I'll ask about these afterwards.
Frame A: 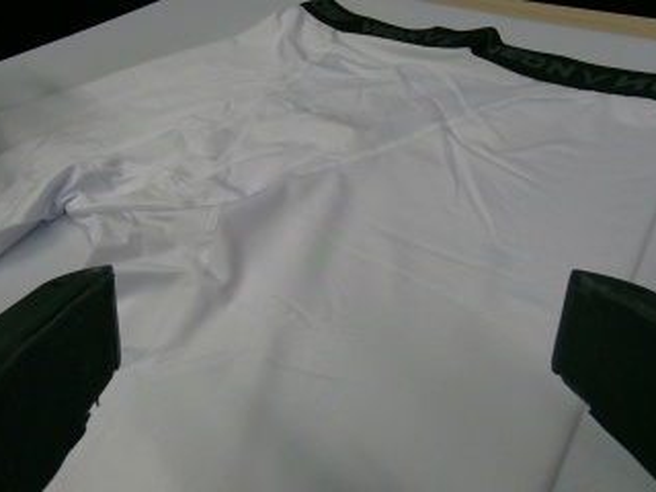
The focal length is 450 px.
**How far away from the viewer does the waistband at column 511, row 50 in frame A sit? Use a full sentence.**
From the lens, the waistband at column 511, row 50 in frame A is about 33.4 cm away.

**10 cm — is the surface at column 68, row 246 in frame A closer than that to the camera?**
No

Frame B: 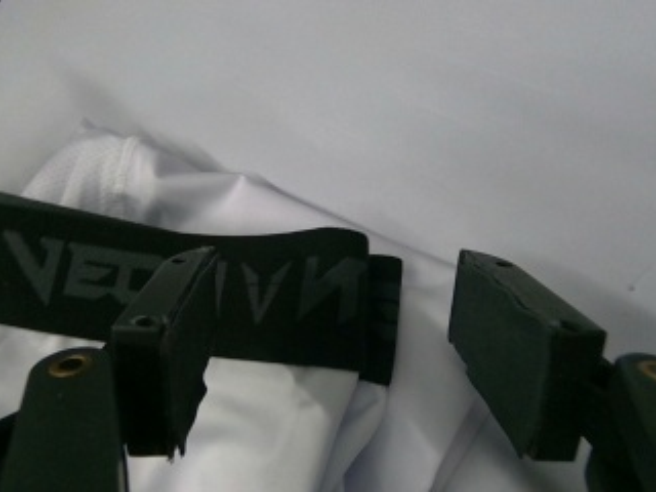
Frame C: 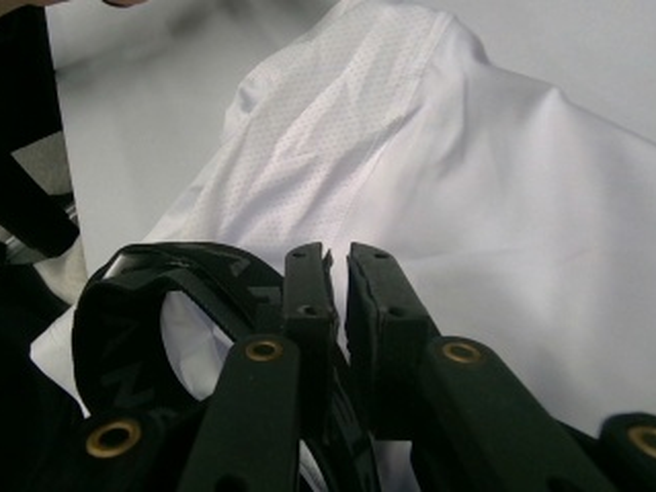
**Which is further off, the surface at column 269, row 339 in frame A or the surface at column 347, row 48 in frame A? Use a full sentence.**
Of the surface at column 269, row 339 in frame A and the surface at column 347, row 48 in frame A, the more distant from the viewpoint is the surface at column 347, row 48 in frame A.

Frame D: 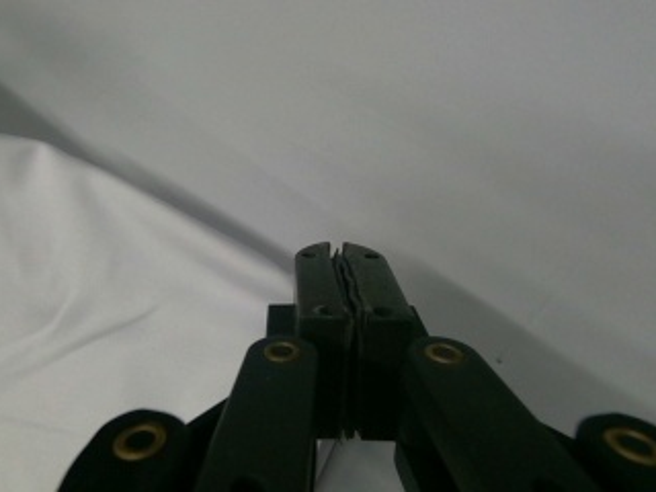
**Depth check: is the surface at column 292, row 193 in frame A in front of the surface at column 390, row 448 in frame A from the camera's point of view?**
No

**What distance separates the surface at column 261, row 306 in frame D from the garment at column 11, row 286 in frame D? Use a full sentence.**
The distance of the surface at column 261, row 306 in frame D from the garment at column 11, row 286 in frame D is about 9.2 cm.

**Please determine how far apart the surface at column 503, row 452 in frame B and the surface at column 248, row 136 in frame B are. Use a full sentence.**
The distance separating the surface at column 503, row 452 in frame B and the surface at column 248, row 136 in frame B is roughly 15.4 cm.

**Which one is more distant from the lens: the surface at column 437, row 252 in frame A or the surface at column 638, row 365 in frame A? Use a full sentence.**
Between the surface at column 437, row 252 in frame A and the surface at column 638, row 365 in frame A, the greater distance from the camera belongs to the surface at column 437, row 252 in frame A.

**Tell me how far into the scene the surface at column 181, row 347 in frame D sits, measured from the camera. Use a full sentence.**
The distance between the camera and the surface at column 181, row 347 in frame D comes out to 11.9 cm.

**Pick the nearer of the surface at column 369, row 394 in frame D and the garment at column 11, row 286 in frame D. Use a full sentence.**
Checking the surface at column 369, row 394 in frame D against the garment at column 11, row 286 in frame D, the one with less depth is the surface at column 369, row 394 in frame D.

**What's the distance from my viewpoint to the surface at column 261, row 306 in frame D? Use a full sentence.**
From where the picture was taken, the surface at column 261, row 306 in frame D is about 11.7 cm away.

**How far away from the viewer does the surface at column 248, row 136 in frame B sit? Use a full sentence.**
The surface at column 248, row 136 in frame B has a depth from the camera of 19.9 cm.

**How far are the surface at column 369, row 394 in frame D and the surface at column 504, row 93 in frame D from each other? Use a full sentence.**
Taking depth into account, the surface at column 369, row 394 in frame D and the surface at column 504, row 93 in frame D are 11.1 cm apart.

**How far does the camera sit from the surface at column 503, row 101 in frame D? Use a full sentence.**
Along the camera's viewing axis, the surface at column 503, row 101 in frame D is 14.3 cm out.

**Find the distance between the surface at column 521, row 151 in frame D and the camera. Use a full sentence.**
From where the picture was taken, the surface at column 521, row 151 in frame D is about 13.5 cm away.

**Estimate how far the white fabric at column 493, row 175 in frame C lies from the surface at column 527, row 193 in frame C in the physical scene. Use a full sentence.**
The distance separating the surface at column 527, row 193 in frame C and the white fabric at column 493, row 175 in frame C is roughly 1.4 cm.

